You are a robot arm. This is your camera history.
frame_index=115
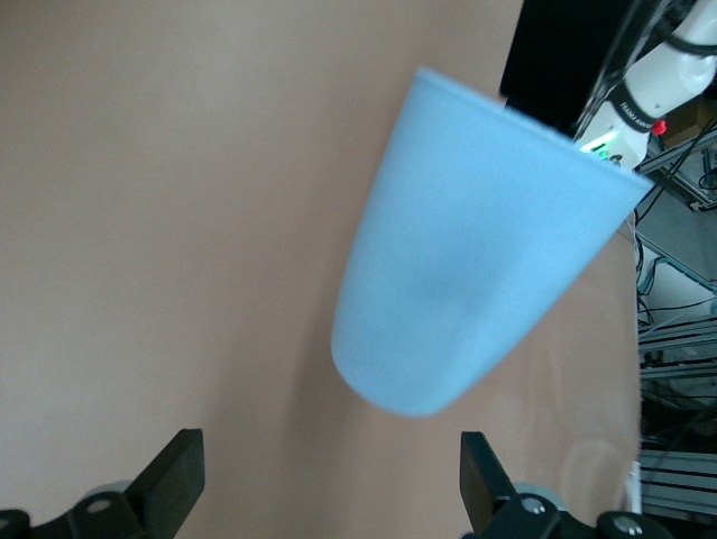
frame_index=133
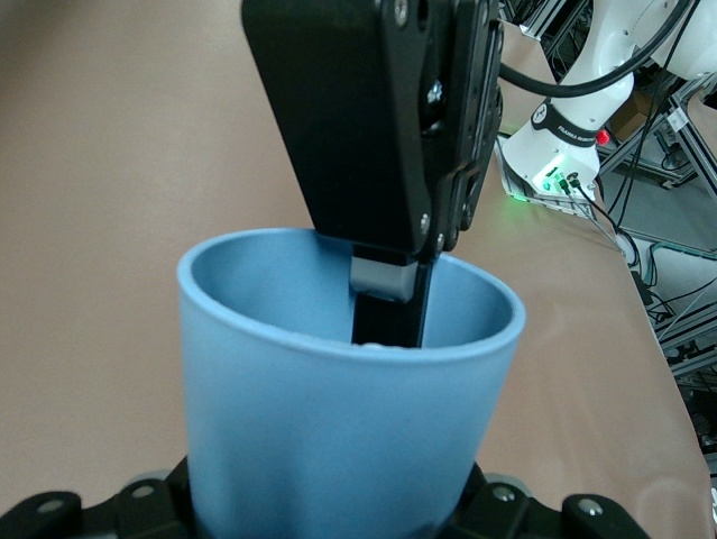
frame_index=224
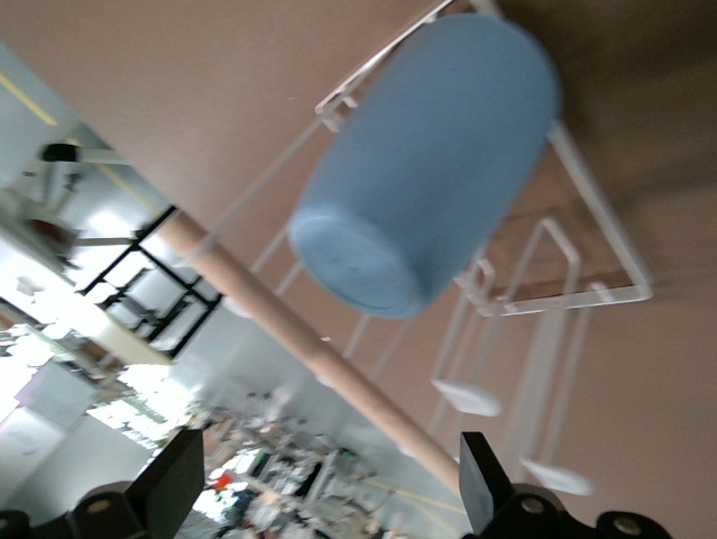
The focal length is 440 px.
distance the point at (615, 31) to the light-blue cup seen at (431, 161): 12 cm
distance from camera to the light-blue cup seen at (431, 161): 16 cm
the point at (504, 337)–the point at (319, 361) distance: 27 cm
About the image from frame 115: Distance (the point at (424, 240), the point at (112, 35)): 53 cm
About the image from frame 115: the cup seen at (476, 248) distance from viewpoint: 20 cm
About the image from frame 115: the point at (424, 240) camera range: 21 cm
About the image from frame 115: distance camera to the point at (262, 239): 53 cm
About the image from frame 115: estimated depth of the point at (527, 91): 25 cm
